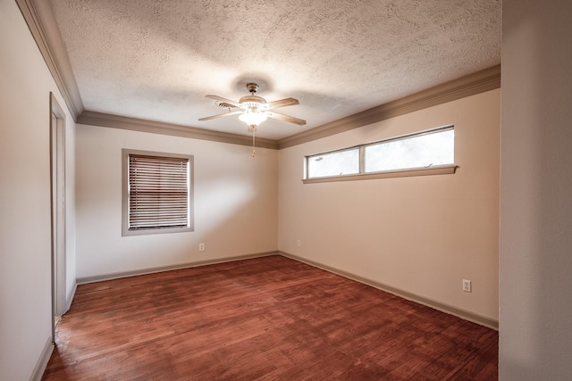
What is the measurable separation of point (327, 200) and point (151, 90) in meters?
2.97

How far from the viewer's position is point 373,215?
365 cm

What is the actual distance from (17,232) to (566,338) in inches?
102

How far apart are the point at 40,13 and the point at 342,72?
92.7 inches

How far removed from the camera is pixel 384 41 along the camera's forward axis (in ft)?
6.84

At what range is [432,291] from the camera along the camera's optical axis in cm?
299

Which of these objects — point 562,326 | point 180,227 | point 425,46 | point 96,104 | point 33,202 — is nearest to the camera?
point 562,326

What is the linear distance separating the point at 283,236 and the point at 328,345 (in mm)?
3336

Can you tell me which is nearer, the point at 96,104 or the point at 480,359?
the point at 480,359

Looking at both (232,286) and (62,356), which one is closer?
(62,356)

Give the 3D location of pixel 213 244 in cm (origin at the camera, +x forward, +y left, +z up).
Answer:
(485, 135, -101)

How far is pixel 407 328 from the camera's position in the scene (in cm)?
250

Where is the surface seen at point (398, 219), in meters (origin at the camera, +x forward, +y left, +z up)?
(3.34, -1.43, -0.38)

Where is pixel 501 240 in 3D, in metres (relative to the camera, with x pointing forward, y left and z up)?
(1.03, -0.85, -0.20)

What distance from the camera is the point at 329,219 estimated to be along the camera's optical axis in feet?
14.4

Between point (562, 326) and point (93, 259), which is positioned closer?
point (562, 326)

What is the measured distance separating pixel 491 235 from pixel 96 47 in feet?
12.9

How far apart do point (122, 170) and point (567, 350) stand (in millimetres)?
4771

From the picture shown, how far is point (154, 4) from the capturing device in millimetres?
1684

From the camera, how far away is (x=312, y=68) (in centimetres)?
252

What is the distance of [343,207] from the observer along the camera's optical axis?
4.11 meters

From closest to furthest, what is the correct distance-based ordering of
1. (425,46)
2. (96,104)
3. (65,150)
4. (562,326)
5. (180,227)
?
(562,326) < (425,46) < (65,150) < (96,104) < (180,227)

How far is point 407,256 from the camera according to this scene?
3242mm
